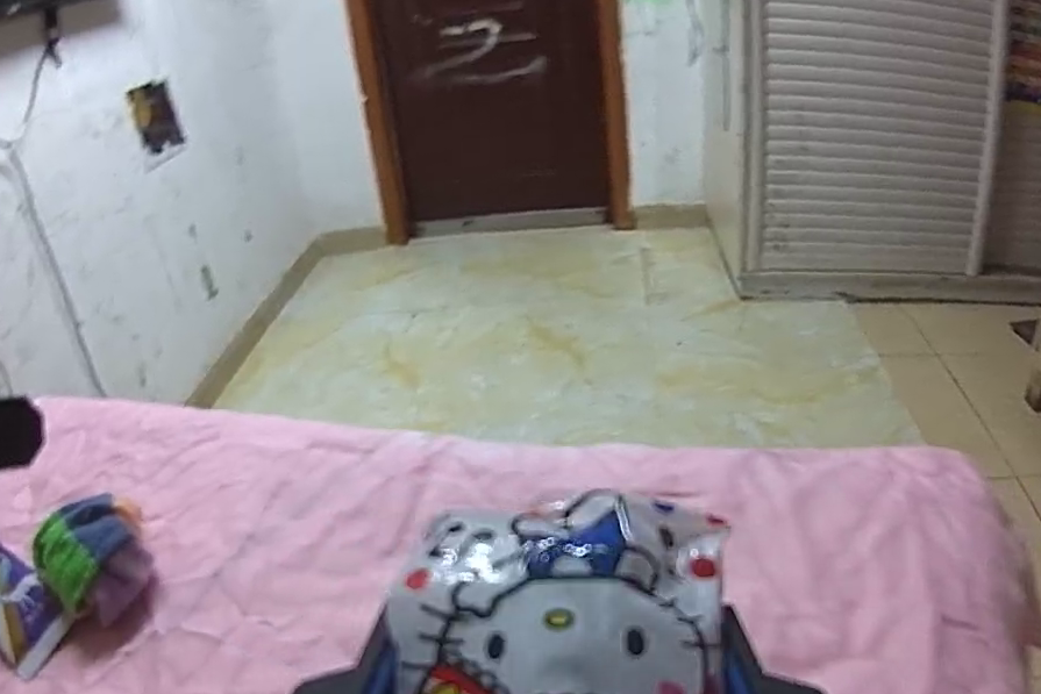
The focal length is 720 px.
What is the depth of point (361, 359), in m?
1.923
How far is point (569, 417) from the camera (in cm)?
163.3
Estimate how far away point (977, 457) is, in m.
1.401
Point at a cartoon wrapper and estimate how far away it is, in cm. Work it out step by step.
Position in the image: (555, 642)
Edge pixels: (399, 692), (719, 687)
Size in the image = sqrt((719 - 399)^2 + (692 - 687)^2) = 320 px
Physical size ≈ 4.4 cm
Depth = focal length * physical size / size in the image = 720 * 4.4 / 320 = 9.9 cm
